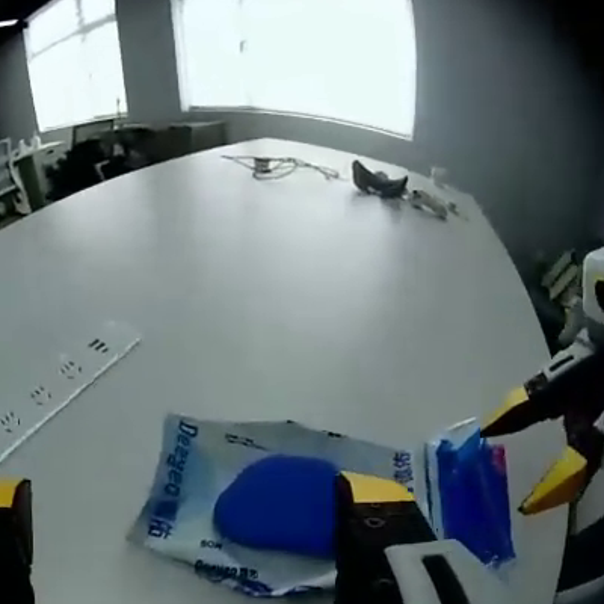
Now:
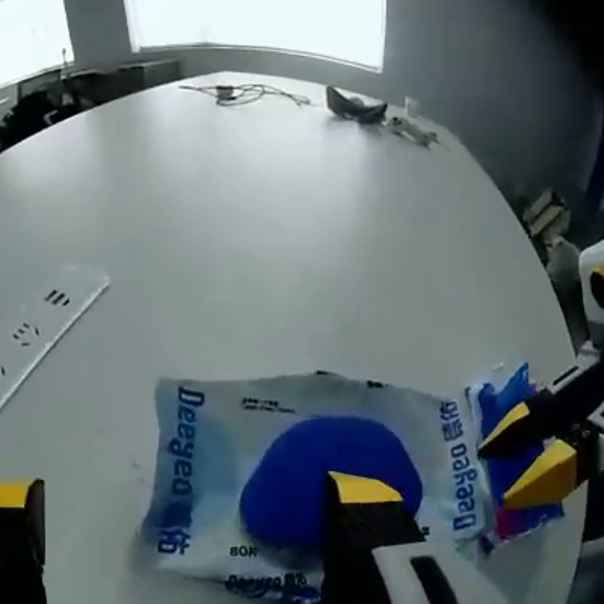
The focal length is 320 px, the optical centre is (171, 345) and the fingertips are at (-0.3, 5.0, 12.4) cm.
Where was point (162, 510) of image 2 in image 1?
[155, 505]
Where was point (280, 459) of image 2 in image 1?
[250, 481]
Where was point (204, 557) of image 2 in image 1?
[182, 544]
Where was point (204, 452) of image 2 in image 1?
[192, 468]
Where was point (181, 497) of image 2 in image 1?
[171, 497]
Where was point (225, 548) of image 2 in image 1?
[198, 540]
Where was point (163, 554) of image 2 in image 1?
[152, 537]
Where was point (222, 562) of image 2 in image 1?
[195, 550]
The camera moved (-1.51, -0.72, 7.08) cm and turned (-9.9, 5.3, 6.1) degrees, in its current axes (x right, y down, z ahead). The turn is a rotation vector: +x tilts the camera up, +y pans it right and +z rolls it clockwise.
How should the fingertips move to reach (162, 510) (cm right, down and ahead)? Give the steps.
Same point in image 1: (155, 505)
Lens distortion: large, but it mostly cancels out here
With the camera's turn undone = (155, 505) rotated by (9.9, -5.3, -6.1) degrees = (140, 444)
Shift in y = 444 - 510 = -66 px
Pixels from centre = 444 - 345 = 99 px
Depth = (focal length · move down - pixels from centre · move ahead) / shift = (320 · (-0.72) - 99 · 7.08) / (-66) = (-230.4 - 700.92) / (-66) = -931.32 / (-66) = 14.1 cm
Right of the camera ≈ -0.5 cm
Down from the camera ≈ 8.1 cm
Offset = (right, down, depth) - fingertips = (-0.5, 8.1, 14.1) - (-0.3, 5.0, 12.4) = (-0.2, 3.1, 1.7) cm
Would the fingertips close on that exact spot? no
